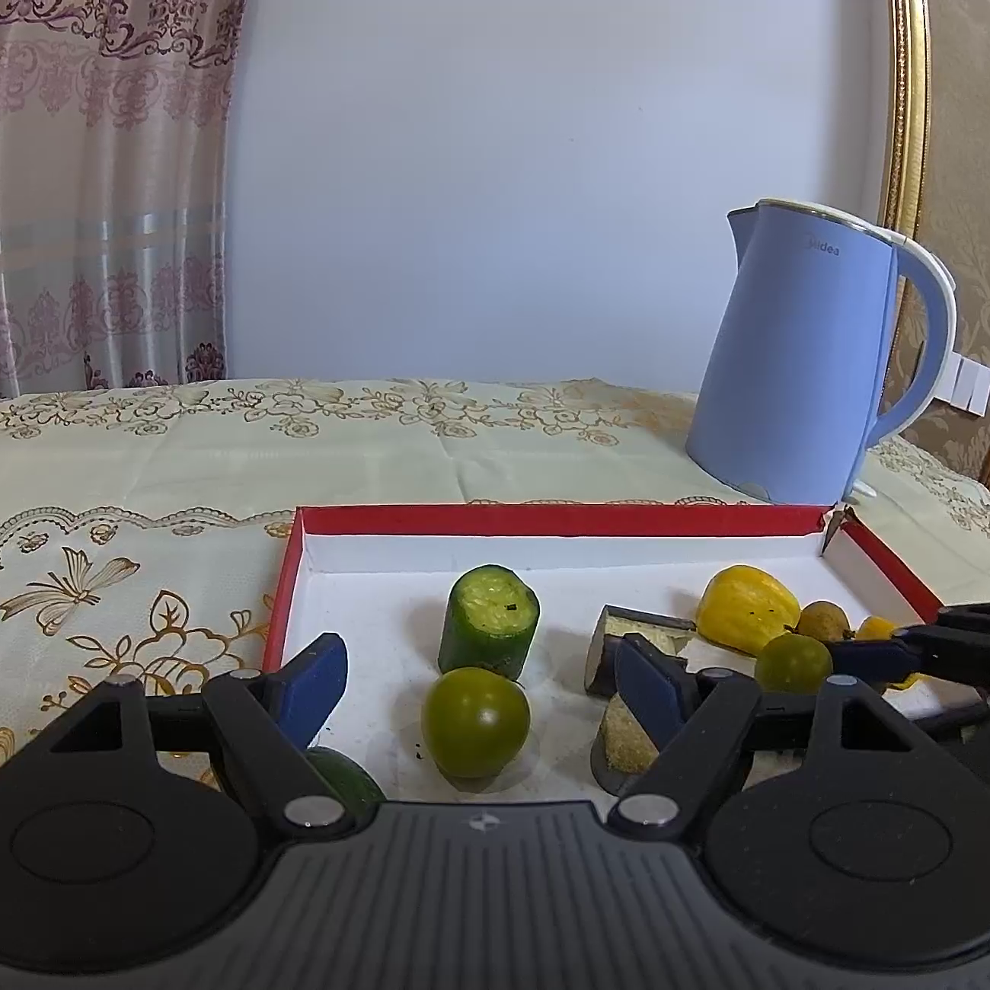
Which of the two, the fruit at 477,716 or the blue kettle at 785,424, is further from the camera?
blue kettle

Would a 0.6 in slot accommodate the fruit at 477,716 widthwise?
No.

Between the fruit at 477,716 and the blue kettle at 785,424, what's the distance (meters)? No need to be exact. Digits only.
0.34

